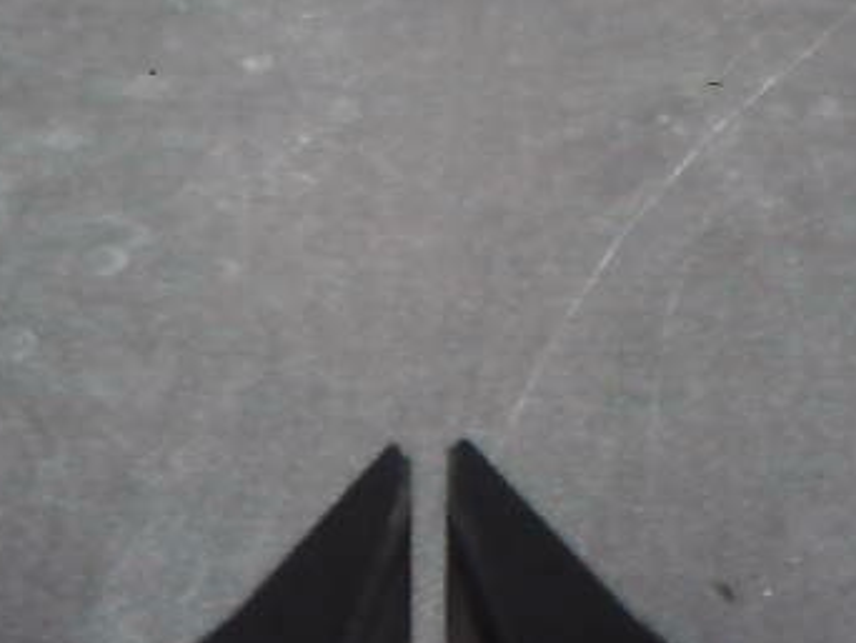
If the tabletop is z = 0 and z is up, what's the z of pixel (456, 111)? 0.0 inches
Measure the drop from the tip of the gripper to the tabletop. 4.6 inches
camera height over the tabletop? 8.2 inches
